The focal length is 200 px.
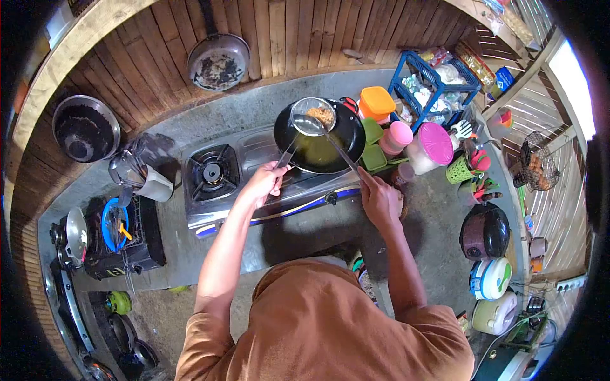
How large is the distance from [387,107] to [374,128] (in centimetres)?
11.9

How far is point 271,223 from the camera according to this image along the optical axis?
2.544ft

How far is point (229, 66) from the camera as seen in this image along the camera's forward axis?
1.426ft

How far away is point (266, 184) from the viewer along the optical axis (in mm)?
411

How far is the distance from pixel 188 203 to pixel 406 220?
0.945 metres

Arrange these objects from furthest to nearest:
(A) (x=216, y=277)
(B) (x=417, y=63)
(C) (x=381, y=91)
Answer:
1. (C) (x=381, y=91)
2. (B) (x=417, y=63)
3. (A) (x=216, y=277)

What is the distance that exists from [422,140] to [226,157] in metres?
0.824

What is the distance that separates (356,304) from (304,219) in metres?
0.503

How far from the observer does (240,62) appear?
438 millimetres

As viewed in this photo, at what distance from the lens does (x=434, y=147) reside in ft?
2.315

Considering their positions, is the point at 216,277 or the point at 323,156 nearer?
the point at 216,277

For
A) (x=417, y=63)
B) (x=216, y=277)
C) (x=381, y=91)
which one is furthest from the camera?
(x=381, y=91)

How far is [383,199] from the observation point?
385mm

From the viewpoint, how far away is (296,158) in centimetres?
73.2

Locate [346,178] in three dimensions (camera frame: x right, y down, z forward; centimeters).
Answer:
(16.9, -1.7, 73.7)

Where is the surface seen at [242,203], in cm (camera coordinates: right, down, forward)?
(-12.2, 3.9, 37.7)

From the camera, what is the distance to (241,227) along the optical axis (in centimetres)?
38.1

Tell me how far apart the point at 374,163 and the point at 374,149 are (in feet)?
0.221

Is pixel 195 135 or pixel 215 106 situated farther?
pixel 195 135

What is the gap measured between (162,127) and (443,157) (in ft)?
3.953

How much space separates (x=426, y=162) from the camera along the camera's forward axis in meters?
0.753

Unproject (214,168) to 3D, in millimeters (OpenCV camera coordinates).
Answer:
(-349, -60, 712)

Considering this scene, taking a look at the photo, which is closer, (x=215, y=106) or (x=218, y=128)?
(x=215, y=106)
